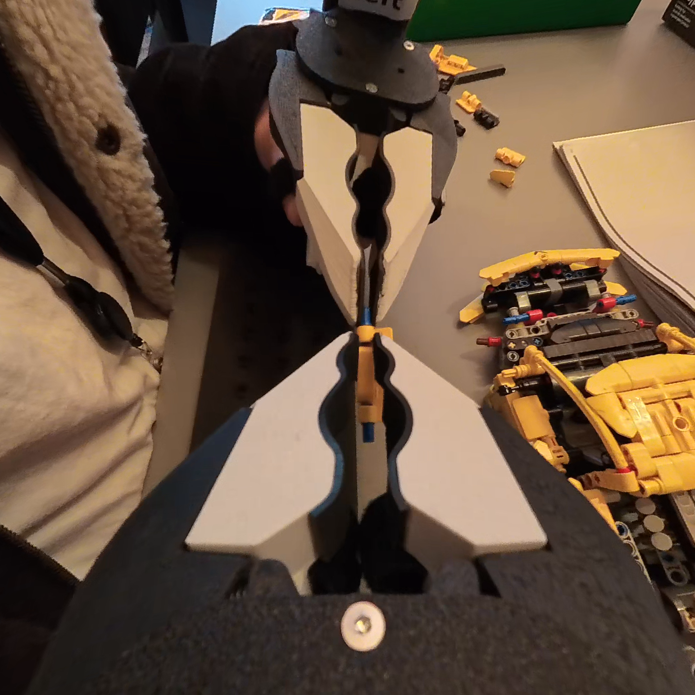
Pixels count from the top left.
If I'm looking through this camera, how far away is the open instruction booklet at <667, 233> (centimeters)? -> Its depth is about 28 cm.
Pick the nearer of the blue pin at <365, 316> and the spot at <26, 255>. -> The blue pin at <365, 316> is closer to the camera.
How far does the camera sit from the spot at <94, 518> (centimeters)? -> 20 cm from the camera.
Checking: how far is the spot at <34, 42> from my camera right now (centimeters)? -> About 17 cm from the camera.
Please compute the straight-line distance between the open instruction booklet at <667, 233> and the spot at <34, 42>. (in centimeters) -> Straight line: 40 cm.
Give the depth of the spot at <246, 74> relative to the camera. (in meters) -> The spot at <246, 74> sits about 0.25 m away.
